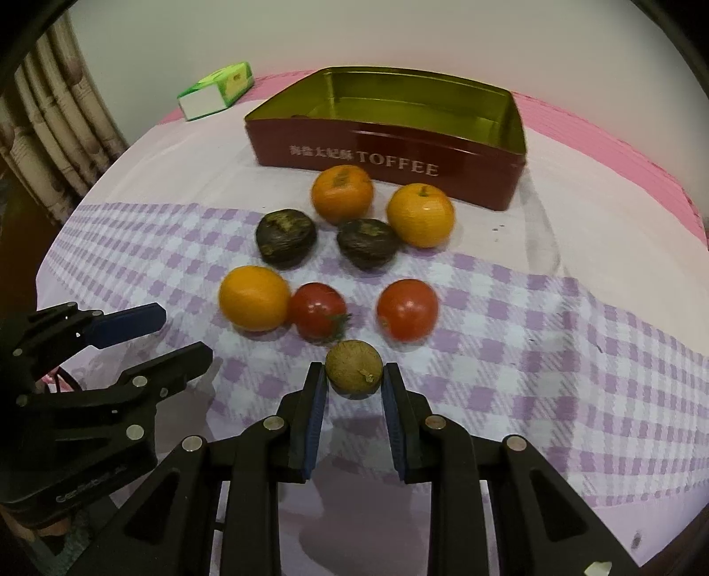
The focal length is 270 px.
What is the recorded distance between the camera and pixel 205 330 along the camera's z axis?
15.6 cm

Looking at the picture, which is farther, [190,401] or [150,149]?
[150,149]

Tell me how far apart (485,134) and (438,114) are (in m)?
0.064

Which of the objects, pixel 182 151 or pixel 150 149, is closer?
pixel 182 151

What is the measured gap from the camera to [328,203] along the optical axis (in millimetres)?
162

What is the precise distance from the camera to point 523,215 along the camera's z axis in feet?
0.575

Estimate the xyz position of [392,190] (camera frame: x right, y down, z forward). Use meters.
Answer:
(0.030, -0.084, 0.196)

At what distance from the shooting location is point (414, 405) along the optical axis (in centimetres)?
8.9

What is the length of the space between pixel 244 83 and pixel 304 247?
0.474 m

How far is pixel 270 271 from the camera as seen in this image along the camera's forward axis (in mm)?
141

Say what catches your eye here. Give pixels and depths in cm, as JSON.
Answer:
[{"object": "tomatoes", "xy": [318, 311], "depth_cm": 13.0}, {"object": "red toffee tin", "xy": [390, 155], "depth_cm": 17.8}, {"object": "green carton", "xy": [217, 91], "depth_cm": 31.5}, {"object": "lilac-checked tablecloth", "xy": [554, 319], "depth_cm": 13.2}, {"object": "small brown-green fruit", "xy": [353, 369], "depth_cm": 11.2}]

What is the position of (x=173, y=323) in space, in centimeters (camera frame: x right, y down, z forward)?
(-12.5, 1.6, 16.0)

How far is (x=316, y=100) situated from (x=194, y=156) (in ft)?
0.566

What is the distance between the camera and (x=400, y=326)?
0.125 meters

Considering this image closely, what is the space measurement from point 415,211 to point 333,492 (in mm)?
155

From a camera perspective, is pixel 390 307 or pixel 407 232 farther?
pixel 407 232

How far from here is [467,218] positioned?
0.582ft

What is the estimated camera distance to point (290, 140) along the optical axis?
0.642 ft
